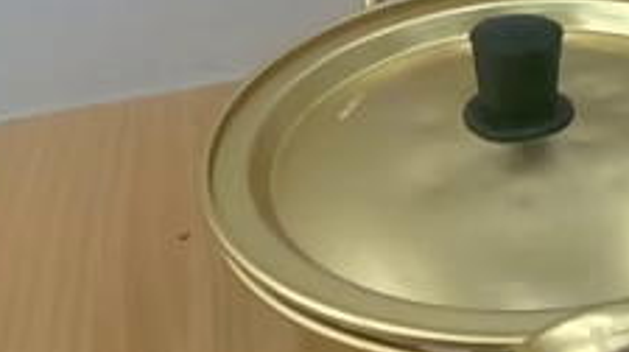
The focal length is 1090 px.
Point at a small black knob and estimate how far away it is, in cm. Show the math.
Position in the image: (515, 107)
Edges: (518, 15), (518, 141)
Size in pixels = 141 - 15 = 126 px
Real size ≈ 3.1 cm
Distance = focal length * real size / size in pixels = 1090 * 3.1 / 126 = 26.8 cm
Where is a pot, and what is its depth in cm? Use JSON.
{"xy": [596, 180], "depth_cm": 25.6}
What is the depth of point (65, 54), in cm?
48.6
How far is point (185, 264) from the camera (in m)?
0.387
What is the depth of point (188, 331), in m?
0.356
